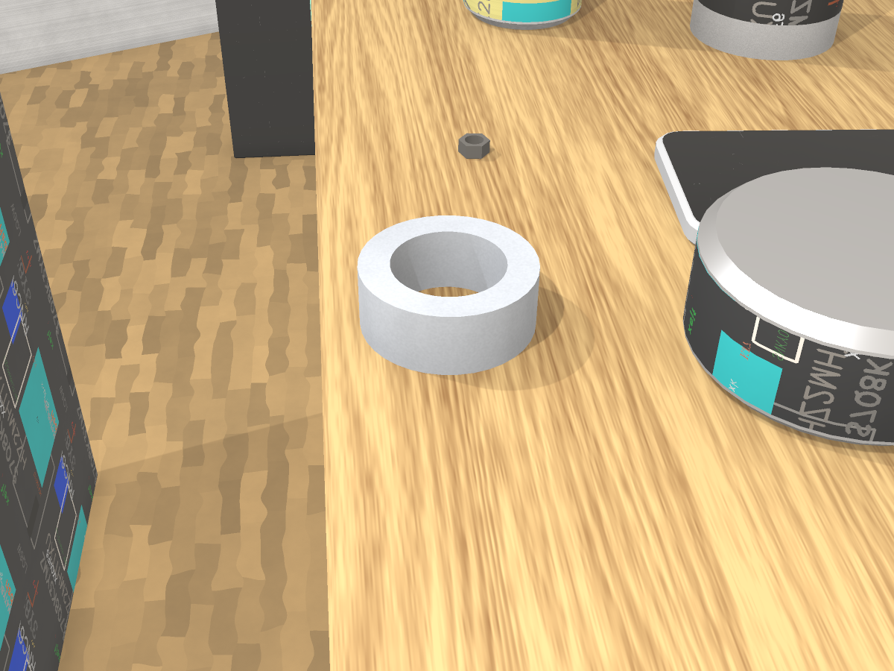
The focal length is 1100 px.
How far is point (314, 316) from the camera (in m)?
1.89
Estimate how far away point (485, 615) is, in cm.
22.7
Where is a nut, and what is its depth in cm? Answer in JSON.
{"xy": [474, 145], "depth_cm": 38.1}
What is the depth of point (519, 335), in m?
0.29
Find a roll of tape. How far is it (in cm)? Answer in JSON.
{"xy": [448, 321], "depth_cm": 27.8}
